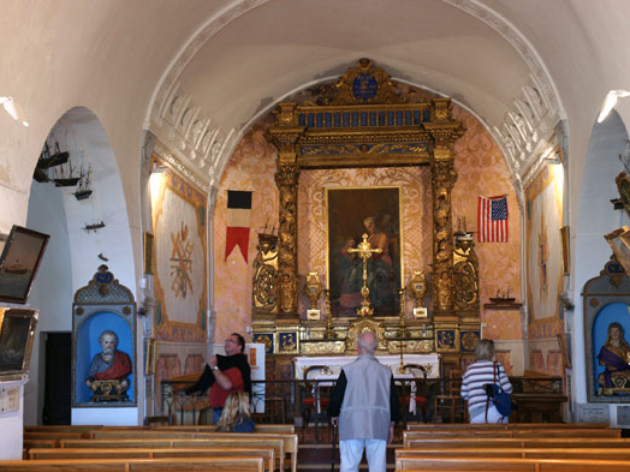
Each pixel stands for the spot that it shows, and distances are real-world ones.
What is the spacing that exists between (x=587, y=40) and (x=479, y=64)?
4.93 metres

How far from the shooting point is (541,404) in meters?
12.6

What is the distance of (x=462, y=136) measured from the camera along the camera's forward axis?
1753cm

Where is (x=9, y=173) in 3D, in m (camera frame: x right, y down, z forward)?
(-3.06, -0.62, 8.49)

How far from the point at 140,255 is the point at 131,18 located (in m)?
3.37

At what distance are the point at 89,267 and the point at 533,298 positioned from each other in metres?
8.49

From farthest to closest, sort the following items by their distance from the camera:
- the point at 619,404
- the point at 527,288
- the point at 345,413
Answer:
the point at 527,288
the point at 619,404
the point at 345,413

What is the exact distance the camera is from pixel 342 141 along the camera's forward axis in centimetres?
1745

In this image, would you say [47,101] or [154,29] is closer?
[47,101]

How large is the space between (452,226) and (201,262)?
16.9ft

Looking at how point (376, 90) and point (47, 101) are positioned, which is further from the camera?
point (376, 90)

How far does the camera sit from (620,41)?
915 centimetres

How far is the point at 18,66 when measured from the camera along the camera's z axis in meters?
8.49

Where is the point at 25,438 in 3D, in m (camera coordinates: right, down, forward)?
(-3.20, 2.25, 9.41)

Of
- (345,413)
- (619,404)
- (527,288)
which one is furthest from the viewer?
(527,288)

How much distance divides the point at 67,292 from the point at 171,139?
3.38 meters

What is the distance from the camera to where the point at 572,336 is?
464 inches

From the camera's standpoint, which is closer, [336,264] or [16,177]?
[16,177]

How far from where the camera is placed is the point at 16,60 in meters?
8.44

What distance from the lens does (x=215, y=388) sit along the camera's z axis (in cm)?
955

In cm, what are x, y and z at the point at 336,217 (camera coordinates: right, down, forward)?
(44, -38, 1770)

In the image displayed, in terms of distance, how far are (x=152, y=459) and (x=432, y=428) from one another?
3943 millimetres

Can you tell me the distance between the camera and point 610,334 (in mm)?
11578
